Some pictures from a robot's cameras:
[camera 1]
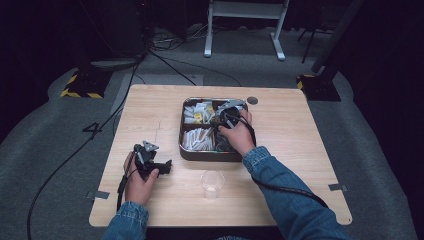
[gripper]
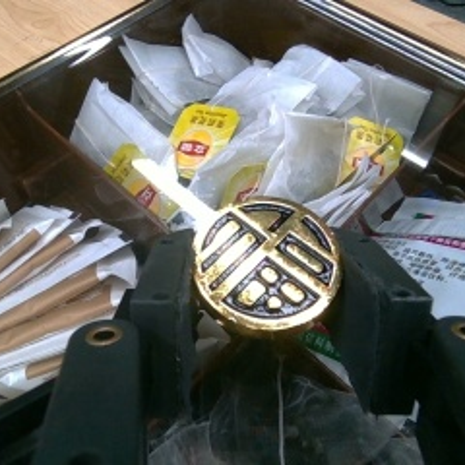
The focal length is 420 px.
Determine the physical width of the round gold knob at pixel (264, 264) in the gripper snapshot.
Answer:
2.9 cm
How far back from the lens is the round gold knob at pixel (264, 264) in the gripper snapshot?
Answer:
8.7 cm
